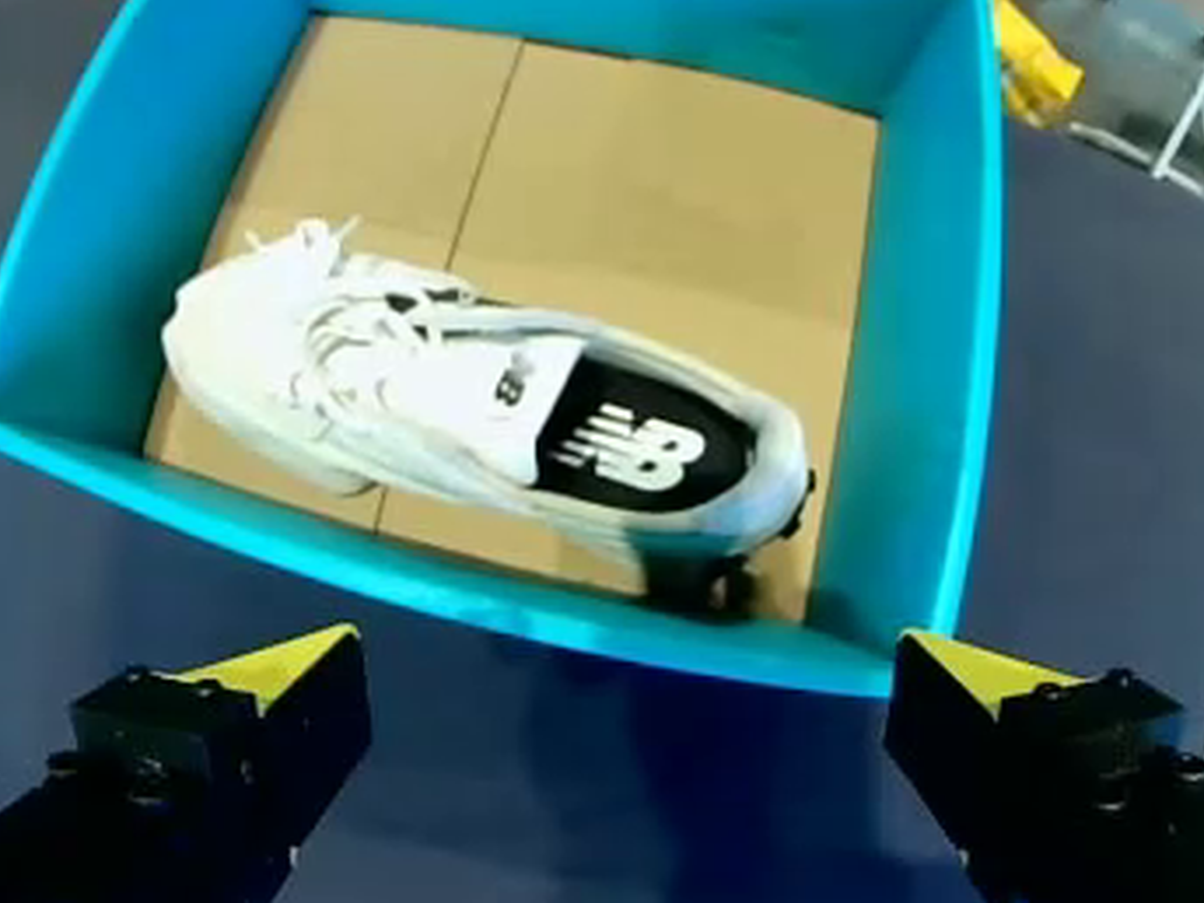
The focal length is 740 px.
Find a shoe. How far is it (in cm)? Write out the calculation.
Pixel: (358, 369)
Edge pixels: (454, 497), (523, 310)
Size in the image = √((523 − 454)² + (497 − 310)²) = 199 px
Actual size ≈ 6.9 cm
Distance = focal length × actual size / size in the image = 740 × 6.9 / 199 = 25.7 cm
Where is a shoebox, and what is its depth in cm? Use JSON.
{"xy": [708, 40], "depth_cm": 36.7}
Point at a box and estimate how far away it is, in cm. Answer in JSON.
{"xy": [817, 5], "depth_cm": 31.9}
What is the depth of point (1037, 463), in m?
0.364
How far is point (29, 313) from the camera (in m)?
0.230
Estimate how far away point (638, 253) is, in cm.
37.2
